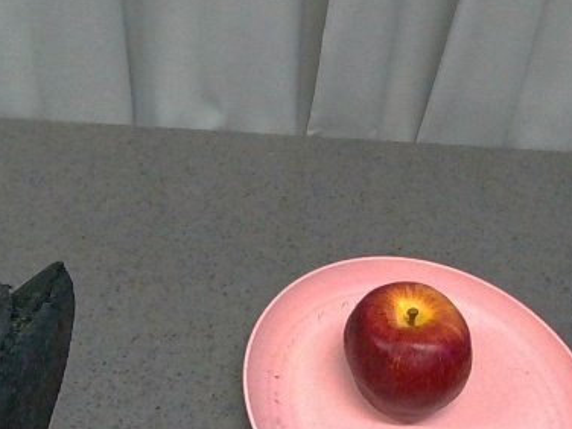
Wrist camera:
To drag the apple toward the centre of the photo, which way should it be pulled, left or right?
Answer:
left
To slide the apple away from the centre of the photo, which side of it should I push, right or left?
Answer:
left
